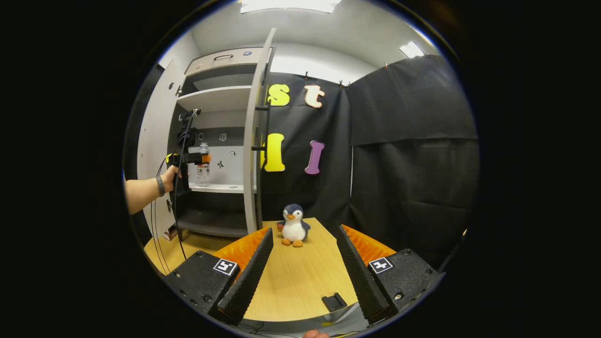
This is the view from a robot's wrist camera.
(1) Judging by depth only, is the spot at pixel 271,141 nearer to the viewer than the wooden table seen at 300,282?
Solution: nope
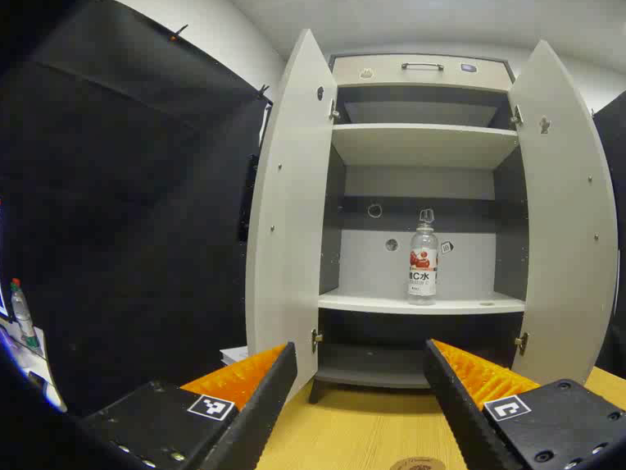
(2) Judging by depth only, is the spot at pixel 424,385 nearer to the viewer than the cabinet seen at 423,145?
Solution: yep
